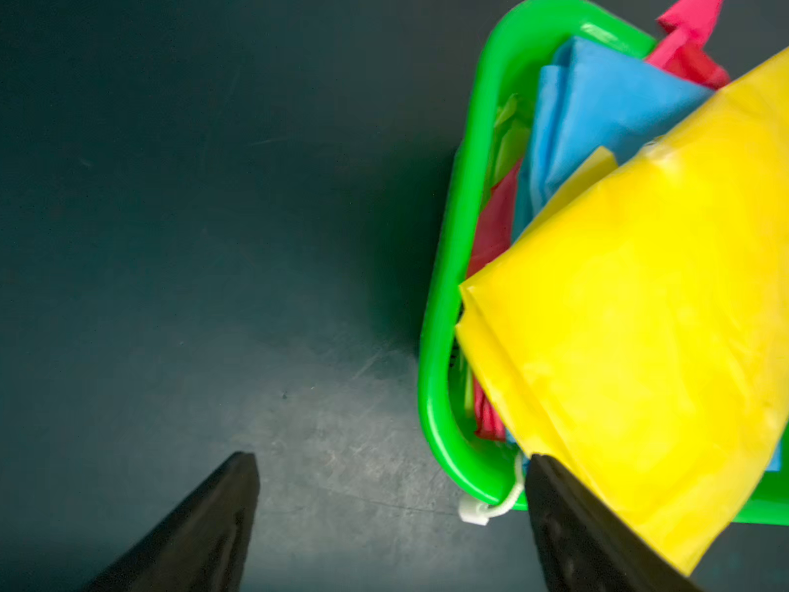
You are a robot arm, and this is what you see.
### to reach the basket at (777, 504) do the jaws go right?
yep

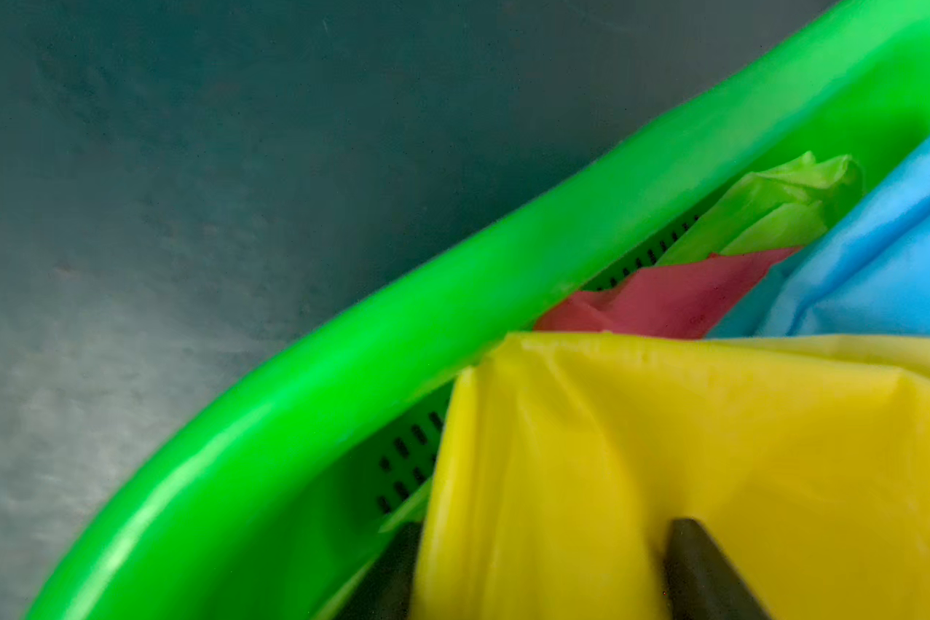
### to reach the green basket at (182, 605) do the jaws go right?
nope

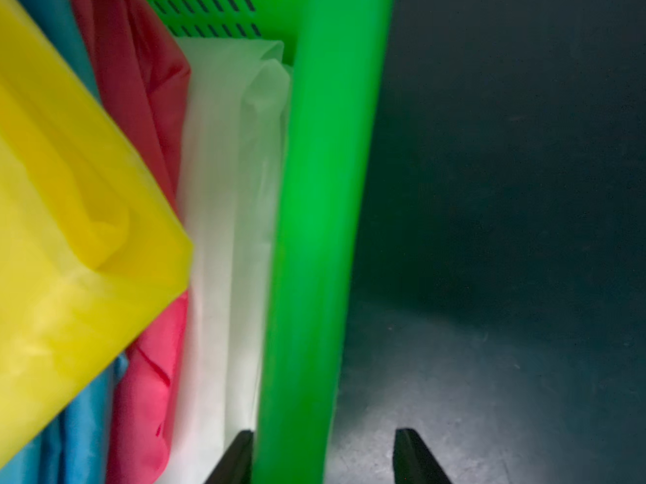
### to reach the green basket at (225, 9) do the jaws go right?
nope

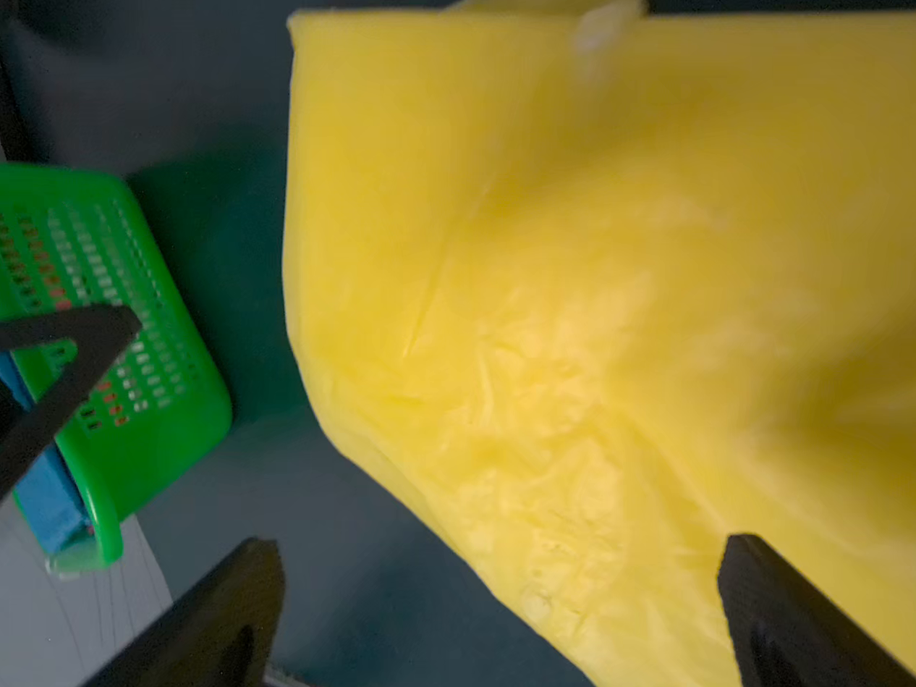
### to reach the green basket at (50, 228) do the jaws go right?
nope

